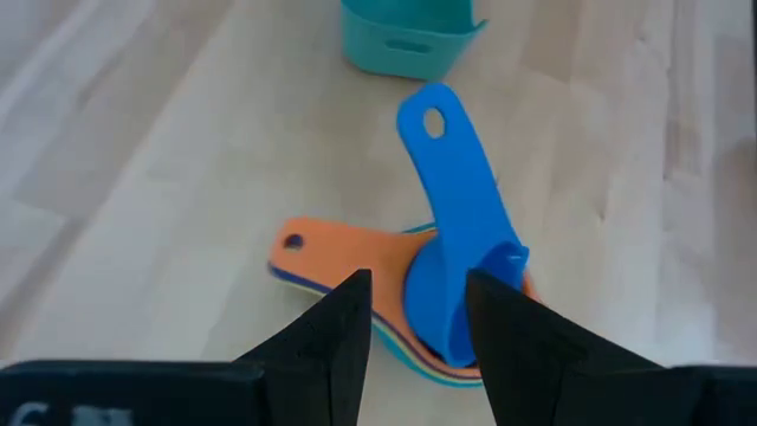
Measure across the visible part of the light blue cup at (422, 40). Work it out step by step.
True size ≈ 8.8 cm
Opposite edges: (343, 40), (470, 40)
Apparent size = 470 - 343 = 127 px
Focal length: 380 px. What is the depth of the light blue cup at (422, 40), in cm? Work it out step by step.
Depth = focal length * true size / apparent size = 380 * 8.8 / 127 = 26.3 cm
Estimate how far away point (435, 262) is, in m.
0.177
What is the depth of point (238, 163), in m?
0.260
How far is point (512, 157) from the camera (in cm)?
29.8
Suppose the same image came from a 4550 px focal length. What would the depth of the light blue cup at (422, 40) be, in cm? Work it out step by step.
Depth = focal length * true size / apparent size = 4550 * 8.8 / 127 = 315.3 cm
